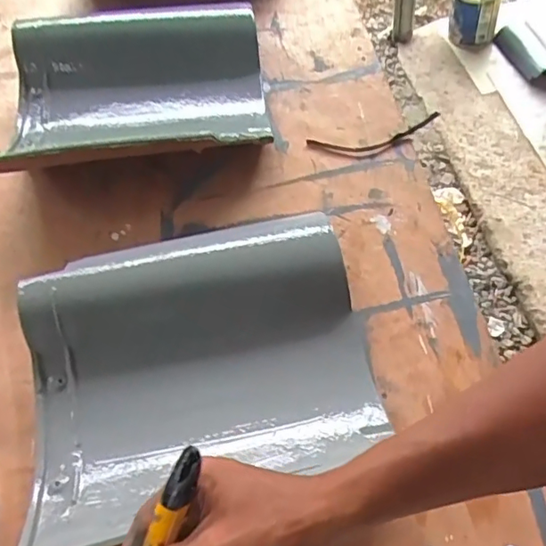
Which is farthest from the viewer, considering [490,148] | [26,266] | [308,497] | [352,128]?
[490,148]

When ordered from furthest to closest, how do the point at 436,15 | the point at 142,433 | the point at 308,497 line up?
the point at 436,15, the point at 142,433, the point at 308,497

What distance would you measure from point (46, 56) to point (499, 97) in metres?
1.46

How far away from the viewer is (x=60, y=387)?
0.53 metres

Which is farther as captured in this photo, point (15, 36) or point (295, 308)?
point (15, 36)

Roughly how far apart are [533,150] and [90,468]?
1593 mm

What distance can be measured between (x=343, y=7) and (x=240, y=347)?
23.15 inches

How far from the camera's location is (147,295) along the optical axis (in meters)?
0.55

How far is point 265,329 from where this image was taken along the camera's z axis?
54.6 cm

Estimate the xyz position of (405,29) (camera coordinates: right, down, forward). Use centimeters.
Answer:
(44.6, -81.3, 188.1)

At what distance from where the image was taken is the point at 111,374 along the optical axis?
53.9cm

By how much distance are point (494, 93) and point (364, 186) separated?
1.35m

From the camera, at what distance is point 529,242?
4.826 feet

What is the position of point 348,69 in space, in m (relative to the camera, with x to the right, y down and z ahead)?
(0.106, -0.283, 0.780)

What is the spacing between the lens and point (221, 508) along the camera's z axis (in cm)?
31.1

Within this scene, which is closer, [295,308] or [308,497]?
[308,497]

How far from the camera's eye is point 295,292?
1.822ft

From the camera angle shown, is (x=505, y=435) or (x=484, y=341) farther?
(x=484, y=341)

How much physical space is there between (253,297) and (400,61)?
1.59 metres

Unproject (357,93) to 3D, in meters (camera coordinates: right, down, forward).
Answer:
(0.114, -0.240, 0.751)

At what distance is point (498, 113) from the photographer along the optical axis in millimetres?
1716

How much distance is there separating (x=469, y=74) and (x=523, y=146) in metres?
0.32

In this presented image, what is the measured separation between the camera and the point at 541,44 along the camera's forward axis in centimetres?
181.6
